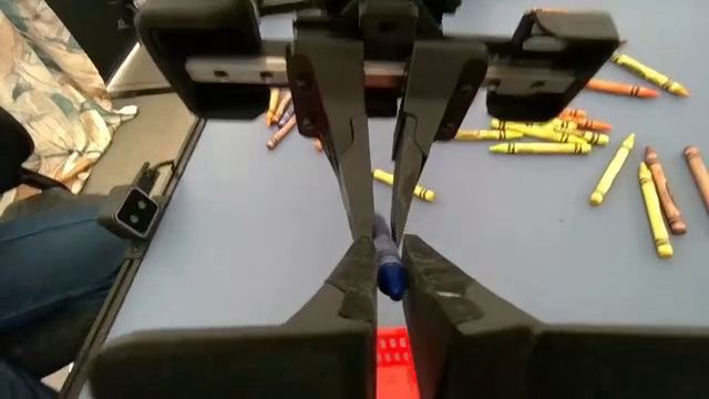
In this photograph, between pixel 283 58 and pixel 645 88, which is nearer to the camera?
pixel 283 58

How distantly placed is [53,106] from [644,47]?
2042 millimetres

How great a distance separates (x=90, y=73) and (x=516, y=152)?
2.181 meters

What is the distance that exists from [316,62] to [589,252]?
0.282 meters

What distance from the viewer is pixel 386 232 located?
5.10 inches

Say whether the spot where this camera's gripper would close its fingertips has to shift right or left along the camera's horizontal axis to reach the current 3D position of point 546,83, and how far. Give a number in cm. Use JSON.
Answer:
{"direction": "right", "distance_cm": 7.6}

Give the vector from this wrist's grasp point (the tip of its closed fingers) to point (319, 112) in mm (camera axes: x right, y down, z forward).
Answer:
(-25, -55, 47)

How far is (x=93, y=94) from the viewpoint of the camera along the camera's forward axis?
73.48 inches

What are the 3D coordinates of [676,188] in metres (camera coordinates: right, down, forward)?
(0.282, -0.007, 0.311)

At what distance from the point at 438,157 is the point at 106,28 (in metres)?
2.369

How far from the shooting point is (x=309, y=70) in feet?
0.450

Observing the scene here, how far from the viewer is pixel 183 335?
0.035 m

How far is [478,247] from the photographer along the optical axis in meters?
0.317

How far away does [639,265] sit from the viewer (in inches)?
11.10

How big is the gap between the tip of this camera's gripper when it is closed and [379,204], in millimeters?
254

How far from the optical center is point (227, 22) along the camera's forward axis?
135 millimetres

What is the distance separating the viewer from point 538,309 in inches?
10.97

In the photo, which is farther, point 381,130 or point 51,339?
point 51,339

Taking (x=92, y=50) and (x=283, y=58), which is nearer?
(x=283, y=58)

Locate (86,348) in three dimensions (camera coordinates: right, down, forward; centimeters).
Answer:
(-24.8, 14.1, 33.4)

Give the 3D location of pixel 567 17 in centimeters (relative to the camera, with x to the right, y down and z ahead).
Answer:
(8.4, -7.0, 13.9)

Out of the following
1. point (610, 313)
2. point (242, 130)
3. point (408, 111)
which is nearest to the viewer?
point (408, 111)

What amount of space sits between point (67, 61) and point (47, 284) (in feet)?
5.380

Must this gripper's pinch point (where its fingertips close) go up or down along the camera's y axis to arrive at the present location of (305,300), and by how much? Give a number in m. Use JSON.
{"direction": "down", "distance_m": 0.074}

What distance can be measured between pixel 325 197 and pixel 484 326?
0.329 metres

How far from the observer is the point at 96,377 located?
3.5cm

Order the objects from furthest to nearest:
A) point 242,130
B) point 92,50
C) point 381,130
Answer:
point 92,50 > point 242,130 > point 381,130
